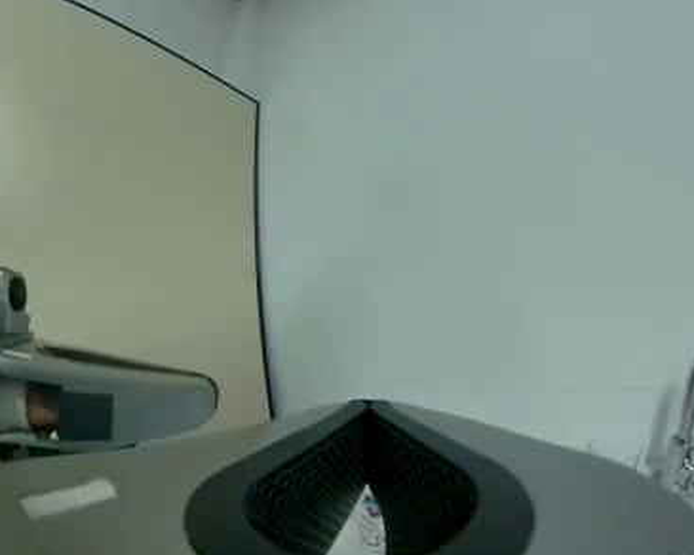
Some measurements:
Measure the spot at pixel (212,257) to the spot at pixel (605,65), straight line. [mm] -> Taking depth into account, the spot at pixel (212,257) and the spot at pixel (605,65) are 969 mm apart.
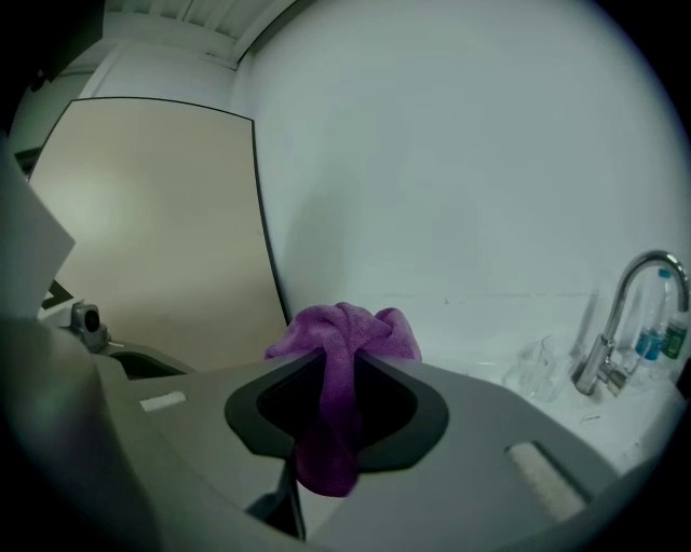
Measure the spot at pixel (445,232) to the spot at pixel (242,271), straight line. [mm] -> Taking depth into account, the spot at pixel (445,232) and the spot at pixel (242,271) are 572 mm apart.
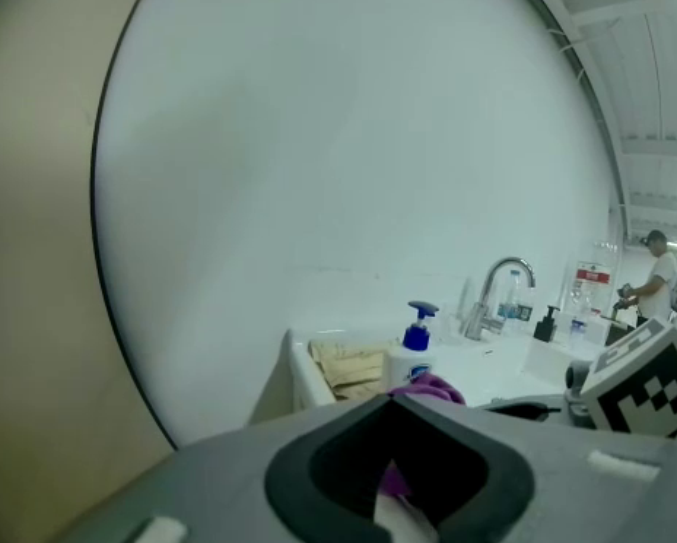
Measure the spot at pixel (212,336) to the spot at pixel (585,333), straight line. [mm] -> Taking depth into account, the spot at pixel (212,336) and the spot at pixel (585,333) are 1123 mm apart.
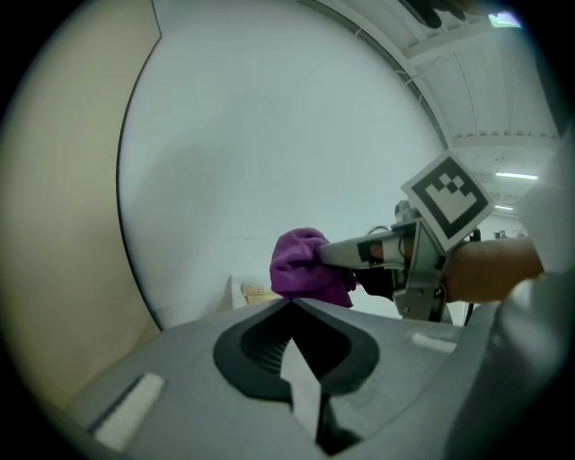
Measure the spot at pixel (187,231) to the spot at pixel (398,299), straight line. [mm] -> Taking depth into account, the spot at pixel (187,231) and the spot at pixel (398,299) are 471 mm apart.
